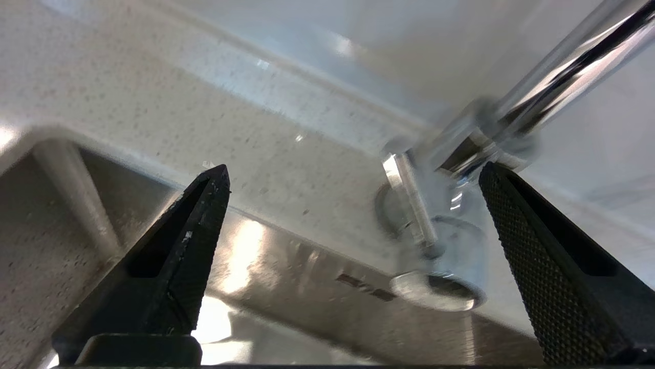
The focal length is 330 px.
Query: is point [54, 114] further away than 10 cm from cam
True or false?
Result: True
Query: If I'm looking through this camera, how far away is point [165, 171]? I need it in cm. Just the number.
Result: 22.5
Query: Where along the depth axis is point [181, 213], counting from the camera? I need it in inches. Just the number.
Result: 3.5
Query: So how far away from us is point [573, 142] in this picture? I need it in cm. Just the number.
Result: 24.0
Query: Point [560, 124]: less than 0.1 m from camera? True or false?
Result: False
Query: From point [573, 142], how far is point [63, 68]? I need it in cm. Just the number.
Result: 37.3
